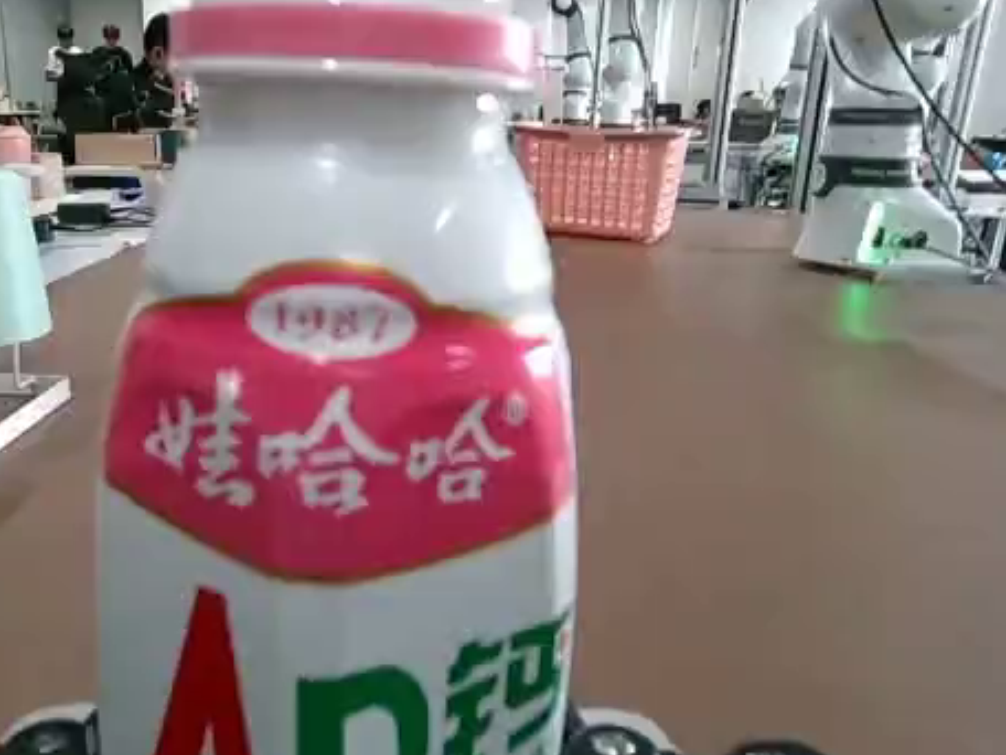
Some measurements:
**Question:** Is the red label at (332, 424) less wide than 1 centimetre?
**Answer:** No.

**Question:** how far and which way, in camera directions (left/right, up/down, forward/back), is the bottle at (336, 495) from the red label at (332, 424)? Give it in cm. Positive means right and down and forward.
**Answer:** (0.0, 0.6, 0.1)

